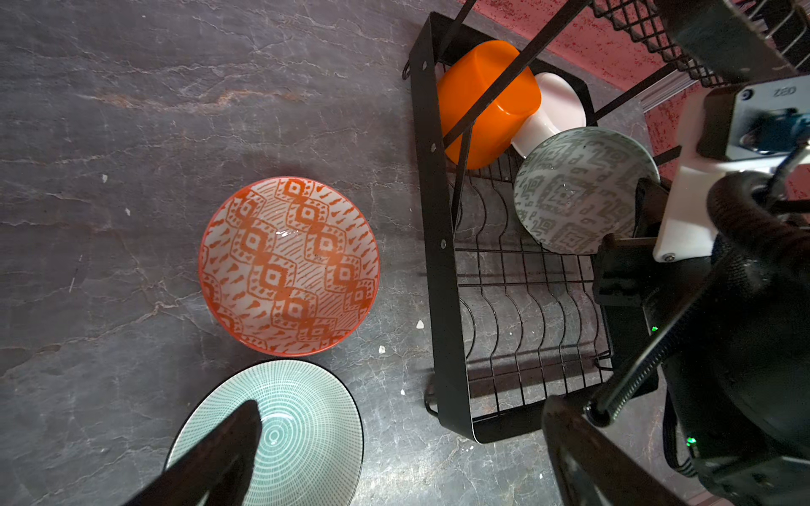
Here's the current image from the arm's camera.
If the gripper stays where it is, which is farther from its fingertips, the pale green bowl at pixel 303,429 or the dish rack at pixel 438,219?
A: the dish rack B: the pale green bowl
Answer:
A
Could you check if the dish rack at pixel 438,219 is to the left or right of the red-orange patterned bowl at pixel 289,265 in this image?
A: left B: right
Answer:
B
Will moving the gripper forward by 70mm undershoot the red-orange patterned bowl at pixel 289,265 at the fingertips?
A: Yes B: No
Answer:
A
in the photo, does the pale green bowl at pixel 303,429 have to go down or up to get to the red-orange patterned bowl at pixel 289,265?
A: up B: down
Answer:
A
